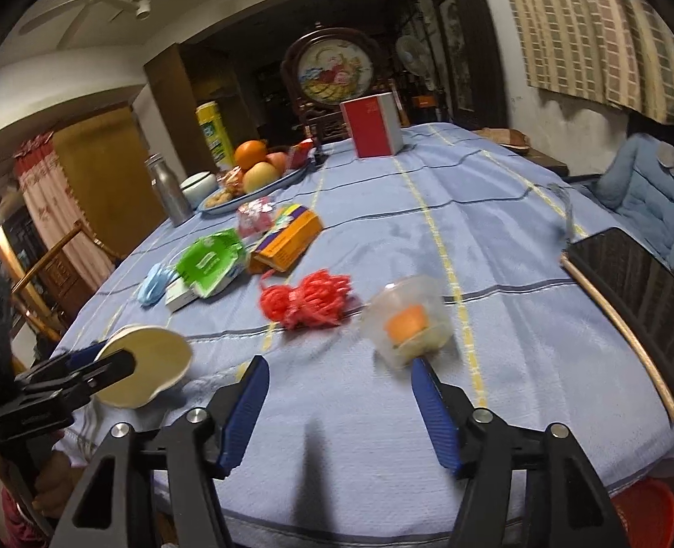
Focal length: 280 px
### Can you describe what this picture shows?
A gripper reaches over a table with a blue cloth, which holds a bundle of red string, a small clear cup, some packets and boxes, a phone and a plate of fruit.

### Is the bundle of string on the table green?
No, it's red.

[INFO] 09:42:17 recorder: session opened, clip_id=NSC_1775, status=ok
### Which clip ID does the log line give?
The log line gives the clip ID as NSC_1775.

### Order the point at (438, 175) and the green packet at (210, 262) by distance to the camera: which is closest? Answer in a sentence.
I'd say the green packet at (210, 262).

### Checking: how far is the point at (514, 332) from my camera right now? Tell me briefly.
15.2 cm or so.

